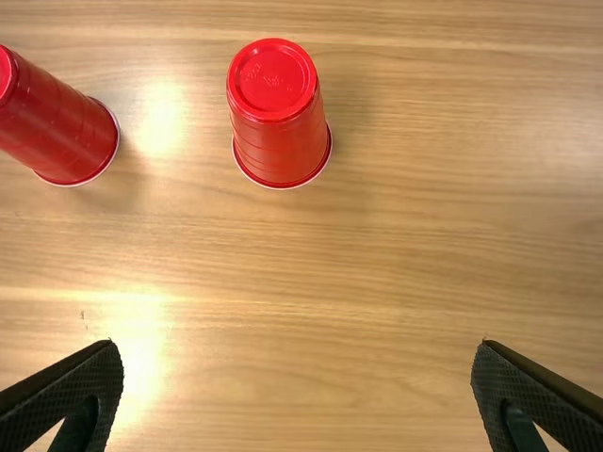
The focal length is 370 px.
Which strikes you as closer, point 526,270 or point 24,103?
point 24,103

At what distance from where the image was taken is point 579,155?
35.0 centimetres

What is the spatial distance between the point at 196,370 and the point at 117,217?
6.39 inches

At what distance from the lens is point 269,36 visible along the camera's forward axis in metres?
0.375

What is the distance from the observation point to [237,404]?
323 mm

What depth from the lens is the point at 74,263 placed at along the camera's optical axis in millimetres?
344

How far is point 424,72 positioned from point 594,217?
213mm

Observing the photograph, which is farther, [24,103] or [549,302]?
[549,302]

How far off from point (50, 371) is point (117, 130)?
1.120ft

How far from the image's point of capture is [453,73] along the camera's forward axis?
365 millimetres

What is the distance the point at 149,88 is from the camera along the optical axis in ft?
1.211

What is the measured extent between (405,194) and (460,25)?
0.623 ft

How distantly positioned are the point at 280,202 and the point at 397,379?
0.192 m

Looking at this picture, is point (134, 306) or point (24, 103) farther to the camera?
point (134, 306)

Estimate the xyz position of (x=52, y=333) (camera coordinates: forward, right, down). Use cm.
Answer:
(33.5, -22.5, 9.9)

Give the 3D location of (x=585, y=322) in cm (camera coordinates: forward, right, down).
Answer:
(32.7, 26.3, 8.6)

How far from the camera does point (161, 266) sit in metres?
0.342

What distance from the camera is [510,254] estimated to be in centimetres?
33.7

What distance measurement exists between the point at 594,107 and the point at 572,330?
21.9 cm

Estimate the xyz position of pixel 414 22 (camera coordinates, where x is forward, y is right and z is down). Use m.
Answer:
(0.374, 0.123, -0.213)

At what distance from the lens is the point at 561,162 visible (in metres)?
0.349
